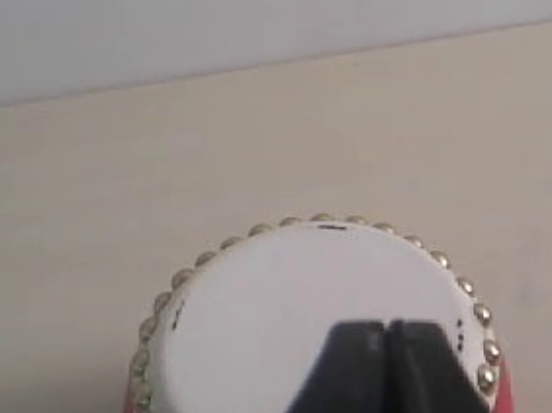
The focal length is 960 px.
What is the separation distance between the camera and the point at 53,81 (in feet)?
2.006

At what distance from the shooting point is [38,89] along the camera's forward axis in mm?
614

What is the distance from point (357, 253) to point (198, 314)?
0.061 m

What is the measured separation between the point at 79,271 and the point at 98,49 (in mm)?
156

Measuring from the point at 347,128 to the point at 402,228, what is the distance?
91 millimetres

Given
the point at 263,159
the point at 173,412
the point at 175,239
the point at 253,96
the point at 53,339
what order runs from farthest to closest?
the point at 253,96
the point at 263,159
the point at 175,239
the point at 53,339
the point at 173,412

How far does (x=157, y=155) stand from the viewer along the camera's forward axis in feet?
1.889

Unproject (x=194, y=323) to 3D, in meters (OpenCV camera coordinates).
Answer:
(-0.027, 0.040, 0.337)

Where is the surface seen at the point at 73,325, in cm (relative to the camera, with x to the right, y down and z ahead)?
(-9.6, 5.7, 48.7)

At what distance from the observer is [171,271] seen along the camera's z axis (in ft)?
1.666

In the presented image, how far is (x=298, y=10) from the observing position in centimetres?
60.6

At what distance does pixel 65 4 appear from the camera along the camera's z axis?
57.4cm

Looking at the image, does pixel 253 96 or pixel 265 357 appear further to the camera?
pixel 253 96

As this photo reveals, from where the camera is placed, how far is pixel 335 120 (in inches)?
23.21

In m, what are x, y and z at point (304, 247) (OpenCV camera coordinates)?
(0.011, 0.015, 0.361)

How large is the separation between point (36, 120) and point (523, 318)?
0.320 m

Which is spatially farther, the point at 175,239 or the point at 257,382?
the point at 175,239

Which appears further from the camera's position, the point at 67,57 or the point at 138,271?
the point at 67,57

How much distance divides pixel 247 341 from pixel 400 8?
13.76 inches

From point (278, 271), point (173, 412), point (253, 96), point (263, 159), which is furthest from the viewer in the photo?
point (253, 96)

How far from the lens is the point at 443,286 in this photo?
342 millimetres

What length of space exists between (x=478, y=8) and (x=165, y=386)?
0.401m

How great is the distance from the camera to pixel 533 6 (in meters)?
0.637
